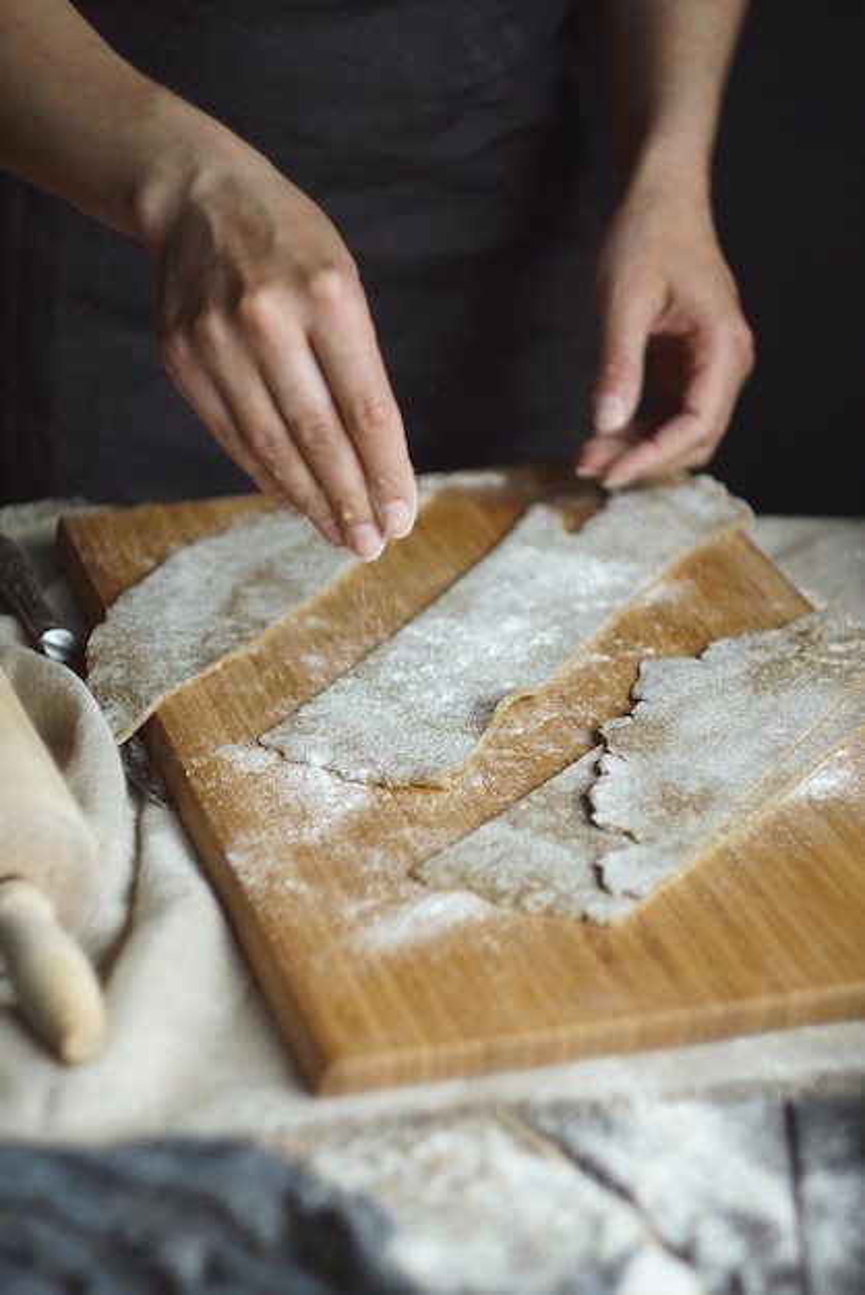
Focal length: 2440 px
How far from the camera would you say the rolled dough at (497, 634) is? Reply in plain English. -> I'd say 1033 millimetres.
